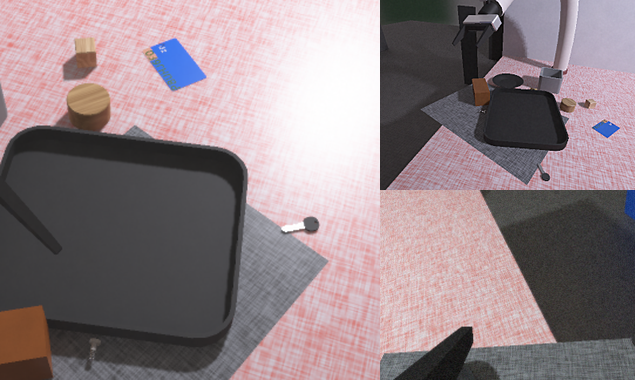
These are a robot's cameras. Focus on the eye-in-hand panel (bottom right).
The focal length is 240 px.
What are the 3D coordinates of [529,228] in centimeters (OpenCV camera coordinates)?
(16.9, -42.3, 182.4)

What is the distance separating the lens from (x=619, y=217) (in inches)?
65.89

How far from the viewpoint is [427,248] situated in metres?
0.674

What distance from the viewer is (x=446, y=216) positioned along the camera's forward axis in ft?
2.576

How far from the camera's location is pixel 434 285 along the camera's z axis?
21.98 inches

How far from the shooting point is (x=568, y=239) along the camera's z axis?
1622 millimetres

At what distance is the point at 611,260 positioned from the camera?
1.389 metres

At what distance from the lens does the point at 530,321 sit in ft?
1.398

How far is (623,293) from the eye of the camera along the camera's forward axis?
120.3 cm

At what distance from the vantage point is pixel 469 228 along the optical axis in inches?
27.53
